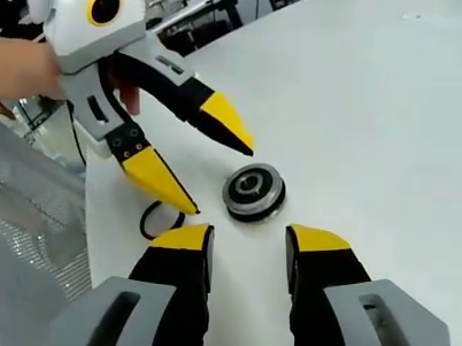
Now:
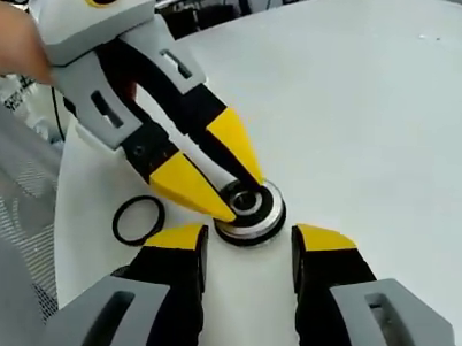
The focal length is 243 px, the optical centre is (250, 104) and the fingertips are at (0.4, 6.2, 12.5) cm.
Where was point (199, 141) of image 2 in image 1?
[197, 124]
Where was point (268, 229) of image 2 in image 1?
[270, 203]
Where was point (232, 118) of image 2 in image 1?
[222, 99]
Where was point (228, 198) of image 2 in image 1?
[233, 183]
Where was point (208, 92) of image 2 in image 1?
[199, 82]
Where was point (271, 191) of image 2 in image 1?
[271, 172]
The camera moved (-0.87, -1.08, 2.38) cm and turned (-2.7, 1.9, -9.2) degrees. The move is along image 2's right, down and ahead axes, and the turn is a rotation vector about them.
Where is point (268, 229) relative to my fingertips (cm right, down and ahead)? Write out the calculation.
Match in image 1: (270, 203)
Lens distortion: too large to triangulate
Depth by eye ≈ 11.6 cm
Right of the camera ≈ 1.0 cm
Down from the camera ≈ 6.6 cm
Offset = (right, down, depth) - fingertips = (1.0, 6.6, 11.6) - (0.4, 6.2, 12.5) = (0.6, 0.4, -0.9) cm
Between the fingers? yes
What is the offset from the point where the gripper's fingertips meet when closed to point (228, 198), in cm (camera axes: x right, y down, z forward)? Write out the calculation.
Match in image 1: (233, 183)
Lens distortion: small
Without the rotation = (233, 183) rotated by (2.7, -1.9, 9.2) degrees = (214, 167)
Shift in y = 167 - 198 = -31 px
Pixels from centre = 167 - 104 = 63 px
Depth = (focal length * move down - pixels from centre * move ahead) / shift = (243 * (-1.08) - 63 * 2.38) / (-31) = (-262.44 - 149.94) / (-31) = -412.38 / (-31) = 13.3 cm
Right of the camera ≈ -1.3 cm
Down from the camera ≈ 5.4 cm
Offset = (right, down, depth) - fingertips = (-1.3, 5.4, 13.3) - (0.4, 6.2, 12.5) = (-1.7, -0.8, 0.8) cm
Between the fingers? maybe
